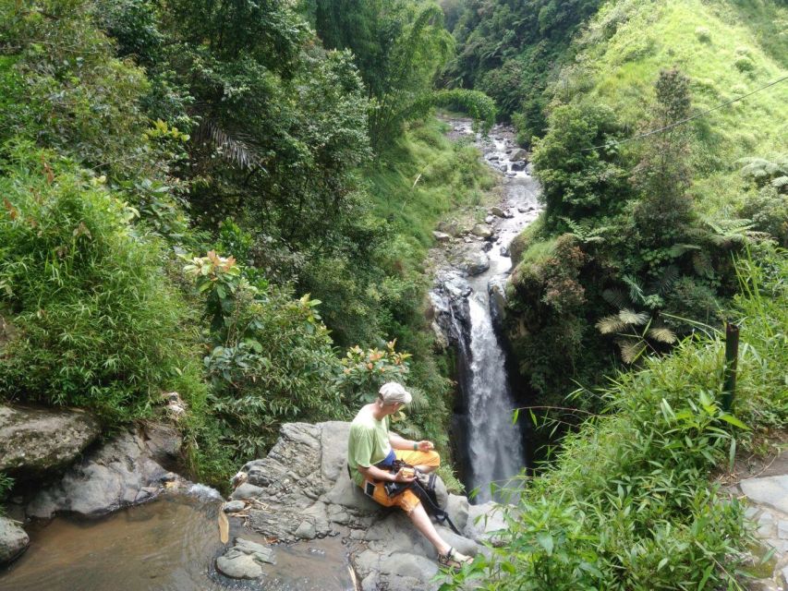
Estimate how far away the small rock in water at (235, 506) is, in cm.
345.1
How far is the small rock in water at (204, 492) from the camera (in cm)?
349.8
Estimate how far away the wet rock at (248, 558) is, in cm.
290.4
